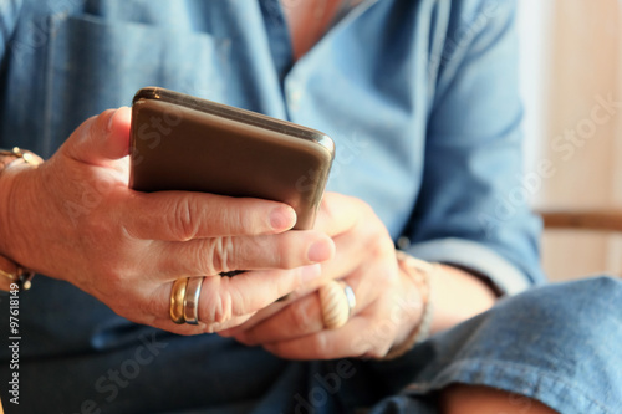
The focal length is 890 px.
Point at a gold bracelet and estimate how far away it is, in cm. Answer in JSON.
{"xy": [424, 287], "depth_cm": 44.5}
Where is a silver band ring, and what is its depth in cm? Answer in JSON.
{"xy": [192, 300], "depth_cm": 34.9}
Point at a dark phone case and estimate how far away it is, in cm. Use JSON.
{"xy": [227, 152], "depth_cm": 30.7}
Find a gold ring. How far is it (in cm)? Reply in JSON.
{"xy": [336, 303], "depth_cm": 38.8}
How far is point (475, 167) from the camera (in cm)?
50.0
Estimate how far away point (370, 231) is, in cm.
39.6
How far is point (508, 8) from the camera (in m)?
0.517
